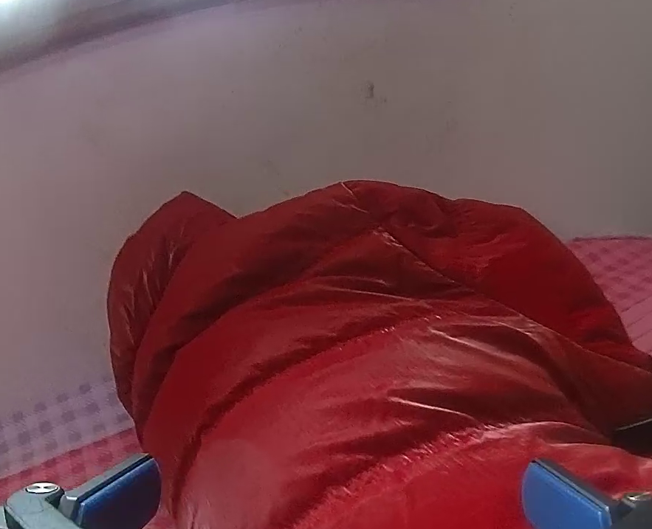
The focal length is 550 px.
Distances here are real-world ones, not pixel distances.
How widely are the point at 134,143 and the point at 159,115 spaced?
33 mm

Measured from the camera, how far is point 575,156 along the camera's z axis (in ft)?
2.065

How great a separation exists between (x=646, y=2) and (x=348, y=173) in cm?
53.4

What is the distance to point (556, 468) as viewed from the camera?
0.396ft

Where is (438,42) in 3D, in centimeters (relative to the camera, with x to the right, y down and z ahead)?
(11.3, -23.1, 54.0)

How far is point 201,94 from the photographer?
1.567 feet

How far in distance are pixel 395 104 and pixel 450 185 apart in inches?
4.02

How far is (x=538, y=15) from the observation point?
582 millimetres

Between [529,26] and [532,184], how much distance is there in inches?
7.39

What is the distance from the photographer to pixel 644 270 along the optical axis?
0.522m

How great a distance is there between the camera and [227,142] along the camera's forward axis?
49.3 centimetres

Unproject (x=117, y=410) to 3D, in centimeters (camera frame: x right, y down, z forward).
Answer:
(-19.3, 13.0, 48.0)

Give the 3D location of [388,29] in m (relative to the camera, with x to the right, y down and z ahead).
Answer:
(0.060, -0.234, 0.521)

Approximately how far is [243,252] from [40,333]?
276mm

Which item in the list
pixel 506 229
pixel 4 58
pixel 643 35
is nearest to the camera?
pixel 506 229

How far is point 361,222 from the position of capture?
1.047 feet

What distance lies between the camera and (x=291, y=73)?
49.9 cm

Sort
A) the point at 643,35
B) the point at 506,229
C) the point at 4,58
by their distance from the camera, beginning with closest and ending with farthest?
the point at 506,229, the point at 4,58, the point at 643,35

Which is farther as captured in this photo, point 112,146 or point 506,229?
point 112,146

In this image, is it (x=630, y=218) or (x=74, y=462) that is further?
(x=630, y=218)

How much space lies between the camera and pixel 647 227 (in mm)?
711

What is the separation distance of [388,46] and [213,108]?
0.180 m
